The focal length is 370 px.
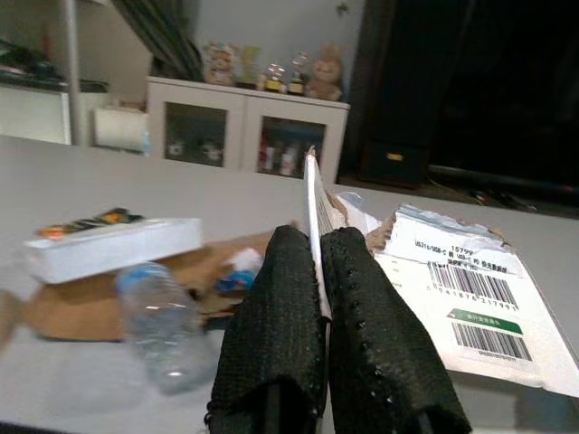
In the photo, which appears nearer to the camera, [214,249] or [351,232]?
[351,232]

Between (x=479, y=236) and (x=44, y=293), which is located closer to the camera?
(x=479, y=236)

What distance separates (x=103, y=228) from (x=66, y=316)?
0.093m

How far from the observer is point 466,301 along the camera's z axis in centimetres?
13.9

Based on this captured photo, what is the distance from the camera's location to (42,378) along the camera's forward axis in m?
0.251

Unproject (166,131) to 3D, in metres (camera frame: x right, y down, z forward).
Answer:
(-0.428, -0.292, 1.308)

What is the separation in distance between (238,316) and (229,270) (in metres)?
0.303

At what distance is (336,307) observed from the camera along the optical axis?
0.068 metres

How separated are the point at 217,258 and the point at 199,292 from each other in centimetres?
7.5

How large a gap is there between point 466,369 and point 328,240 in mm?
66

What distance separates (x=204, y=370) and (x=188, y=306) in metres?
0.050

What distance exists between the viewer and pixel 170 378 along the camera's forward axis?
26.3cm

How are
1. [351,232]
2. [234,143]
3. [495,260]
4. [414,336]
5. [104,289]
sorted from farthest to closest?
[234,143], [104,289], [495,260], [351,232], [414,336]

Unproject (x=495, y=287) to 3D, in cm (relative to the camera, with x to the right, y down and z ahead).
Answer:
(8.6, 3.0, 14.9)

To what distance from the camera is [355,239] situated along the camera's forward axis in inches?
3.48

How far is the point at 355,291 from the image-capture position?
67mm

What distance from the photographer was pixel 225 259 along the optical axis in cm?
39.3

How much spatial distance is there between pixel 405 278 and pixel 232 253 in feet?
0.936

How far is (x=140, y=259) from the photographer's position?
372 mm

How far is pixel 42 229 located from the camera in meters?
0.432

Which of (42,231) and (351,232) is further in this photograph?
(42,231)

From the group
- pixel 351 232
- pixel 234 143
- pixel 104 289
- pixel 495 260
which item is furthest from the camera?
pixel 234 143

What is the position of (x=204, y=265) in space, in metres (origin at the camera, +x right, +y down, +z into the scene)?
(-0.087, 0.055, 0.393)
